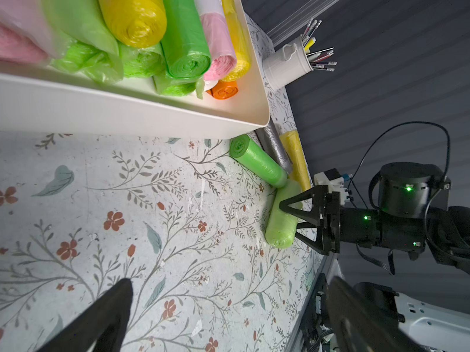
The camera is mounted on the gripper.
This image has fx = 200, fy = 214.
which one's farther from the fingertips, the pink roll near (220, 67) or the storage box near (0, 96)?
pink roll
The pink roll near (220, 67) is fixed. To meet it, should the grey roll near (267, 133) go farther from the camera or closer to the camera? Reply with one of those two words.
closer
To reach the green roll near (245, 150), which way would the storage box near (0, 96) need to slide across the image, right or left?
right
